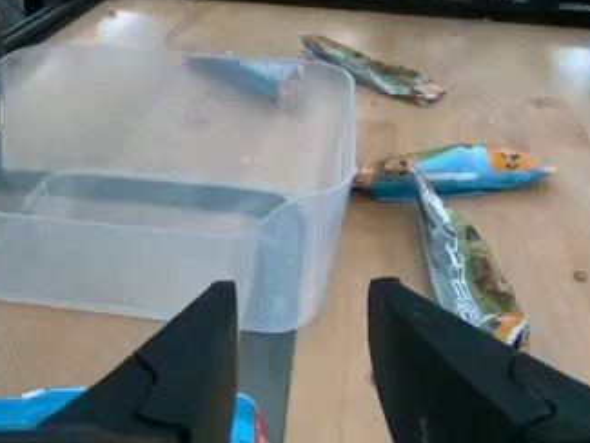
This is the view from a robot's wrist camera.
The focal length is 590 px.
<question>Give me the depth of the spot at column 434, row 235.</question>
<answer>298 millimeters</answer>
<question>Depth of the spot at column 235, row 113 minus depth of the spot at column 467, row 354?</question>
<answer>277 millimeters</answer>
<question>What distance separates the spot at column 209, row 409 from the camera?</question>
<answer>73 millimeters</answer>
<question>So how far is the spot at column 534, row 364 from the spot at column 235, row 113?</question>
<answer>299 millimeters</answer>
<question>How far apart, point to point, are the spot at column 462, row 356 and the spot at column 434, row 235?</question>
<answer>226 millimeters</answer>
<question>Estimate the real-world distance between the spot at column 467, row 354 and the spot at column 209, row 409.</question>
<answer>34 millimeters</answer>
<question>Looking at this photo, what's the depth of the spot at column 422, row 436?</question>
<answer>86 millimeters</answer>
